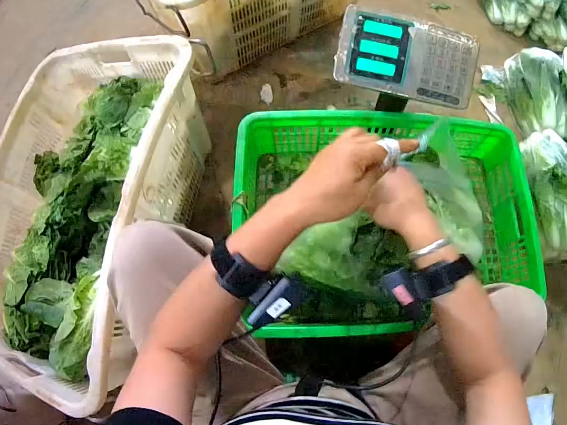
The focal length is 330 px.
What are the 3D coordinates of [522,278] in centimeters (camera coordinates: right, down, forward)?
(49.4, 13.4, 53.2)

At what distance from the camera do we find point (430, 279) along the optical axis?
324mm

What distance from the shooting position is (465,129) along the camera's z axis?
61.2 centimetres

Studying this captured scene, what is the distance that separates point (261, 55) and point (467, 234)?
31.22 inches

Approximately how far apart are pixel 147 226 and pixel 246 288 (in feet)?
0.554

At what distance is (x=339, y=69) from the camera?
497mm

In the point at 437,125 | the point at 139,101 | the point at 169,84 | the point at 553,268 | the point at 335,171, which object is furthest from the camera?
the point at 553,268

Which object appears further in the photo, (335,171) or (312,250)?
(312,250)

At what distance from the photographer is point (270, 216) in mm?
295

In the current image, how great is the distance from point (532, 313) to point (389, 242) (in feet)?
0.726

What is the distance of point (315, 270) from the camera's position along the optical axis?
0.480m

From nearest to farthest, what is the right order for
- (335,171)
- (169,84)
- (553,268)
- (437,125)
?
(335,171) < (437,125) < (169,84) < (553,268)

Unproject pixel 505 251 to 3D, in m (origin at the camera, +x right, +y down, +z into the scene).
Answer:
(0.490, 0.081, 0.594)

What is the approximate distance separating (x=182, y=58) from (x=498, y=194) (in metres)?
0.733

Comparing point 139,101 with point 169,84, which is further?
point 139,101

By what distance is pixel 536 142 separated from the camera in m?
0.675

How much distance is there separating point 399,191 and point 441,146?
152 millimetres

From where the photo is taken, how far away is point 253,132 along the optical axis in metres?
0.621

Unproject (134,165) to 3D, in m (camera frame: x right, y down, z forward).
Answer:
(-0.230, -0.074, 0.457)

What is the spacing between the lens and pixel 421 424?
0.338 meters

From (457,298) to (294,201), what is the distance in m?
0.199

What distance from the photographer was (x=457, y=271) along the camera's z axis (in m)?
0.305
